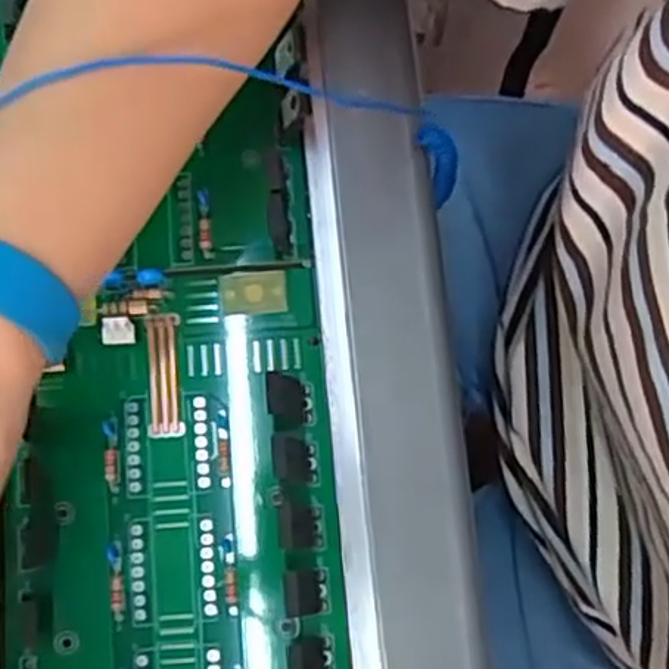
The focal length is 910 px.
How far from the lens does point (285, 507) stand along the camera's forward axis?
31.6 centimetres

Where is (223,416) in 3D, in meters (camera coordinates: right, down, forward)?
(-0.043, 0.032, 0.343)

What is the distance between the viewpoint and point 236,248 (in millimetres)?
358

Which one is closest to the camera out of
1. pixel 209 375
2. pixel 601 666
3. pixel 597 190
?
pixel 597 190

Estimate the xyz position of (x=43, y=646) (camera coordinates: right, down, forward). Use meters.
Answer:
(-0.106, 0.113, 0.318)

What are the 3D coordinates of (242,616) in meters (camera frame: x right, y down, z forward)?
(-0.034, 0.103, 0.324)

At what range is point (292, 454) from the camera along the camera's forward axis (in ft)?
1.05

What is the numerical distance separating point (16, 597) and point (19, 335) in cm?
13.0

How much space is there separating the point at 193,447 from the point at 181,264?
7.2 centimetres

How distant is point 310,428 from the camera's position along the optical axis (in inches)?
13.45

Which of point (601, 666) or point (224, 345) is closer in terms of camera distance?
point (224, 345)

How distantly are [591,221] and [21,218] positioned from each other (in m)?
0.18

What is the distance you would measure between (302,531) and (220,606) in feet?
0.14

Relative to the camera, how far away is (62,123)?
0.25 m

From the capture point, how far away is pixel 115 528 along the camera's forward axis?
0.33m

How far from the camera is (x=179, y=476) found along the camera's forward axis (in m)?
0.34

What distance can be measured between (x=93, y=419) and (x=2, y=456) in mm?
103

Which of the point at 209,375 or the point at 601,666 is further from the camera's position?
the point at 601,666

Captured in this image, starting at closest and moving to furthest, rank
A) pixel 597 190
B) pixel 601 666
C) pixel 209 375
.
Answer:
pixel 597 190 < pixel 209 375 < pixel 601 666

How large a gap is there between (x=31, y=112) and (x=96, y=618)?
18.1cm

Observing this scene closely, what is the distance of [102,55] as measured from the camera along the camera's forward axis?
10.15 inches

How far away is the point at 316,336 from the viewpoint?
352 mm
